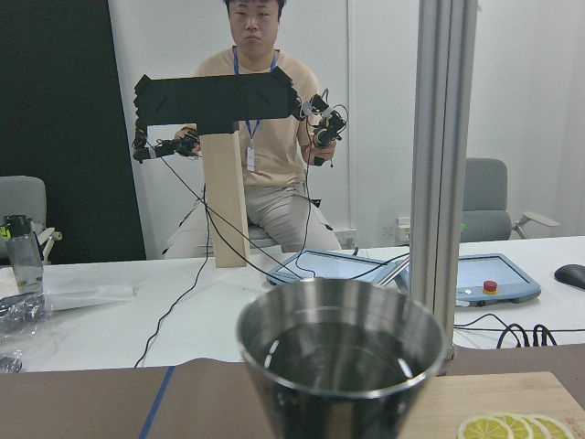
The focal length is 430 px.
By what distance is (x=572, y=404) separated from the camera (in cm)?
51.5

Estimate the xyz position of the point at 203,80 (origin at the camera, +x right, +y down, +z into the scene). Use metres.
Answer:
(-0.233, -0.368, 1.104)

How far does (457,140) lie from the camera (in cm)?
53.3

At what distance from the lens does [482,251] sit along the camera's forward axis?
1256 millimetres

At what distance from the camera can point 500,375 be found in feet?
1.883

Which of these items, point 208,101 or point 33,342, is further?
point 208,101

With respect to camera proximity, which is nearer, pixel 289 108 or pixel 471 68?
pixel 471 68

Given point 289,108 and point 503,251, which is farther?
point 503,251

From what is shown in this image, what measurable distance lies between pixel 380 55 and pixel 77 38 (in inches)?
63.19

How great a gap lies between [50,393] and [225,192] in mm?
695

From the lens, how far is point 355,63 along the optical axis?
7.793 feet

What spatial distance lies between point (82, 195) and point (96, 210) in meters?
0.112

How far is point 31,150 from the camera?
2313mm

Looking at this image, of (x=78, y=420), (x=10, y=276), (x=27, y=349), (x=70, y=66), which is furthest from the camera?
(x=70, y=66)

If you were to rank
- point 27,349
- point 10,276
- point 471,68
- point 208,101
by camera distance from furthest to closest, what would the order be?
point 10,276
point 208,101
point 27,349
point 471,68

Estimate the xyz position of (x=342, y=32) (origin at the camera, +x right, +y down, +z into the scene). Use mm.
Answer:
(269, -1035, 2322)

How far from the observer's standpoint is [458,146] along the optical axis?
0.536 meters

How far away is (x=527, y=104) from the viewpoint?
244.2 centimetres

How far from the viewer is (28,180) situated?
2.232 meters

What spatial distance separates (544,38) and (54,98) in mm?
2679

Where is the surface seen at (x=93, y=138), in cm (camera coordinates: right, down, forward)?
(-108.8, -45.5, 231.9)

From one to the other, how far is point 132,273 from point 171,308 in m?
0.284

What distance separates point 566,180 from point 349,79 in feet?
4.679
